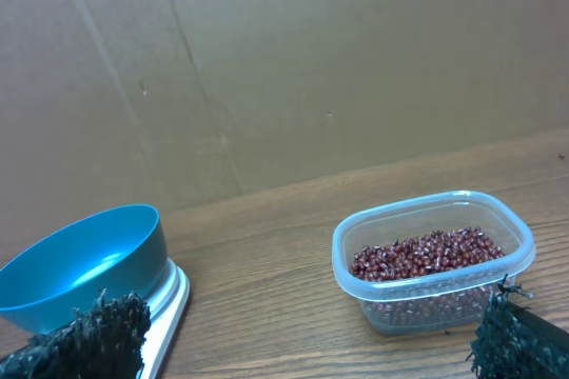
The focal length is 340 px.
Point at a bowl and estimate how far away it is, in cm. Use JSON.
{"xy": [438, 300], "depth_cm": 26.1}
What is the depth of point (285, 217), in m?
0.53
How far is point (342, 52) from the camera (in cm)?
54.2
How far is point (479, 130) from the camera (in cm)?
59.7
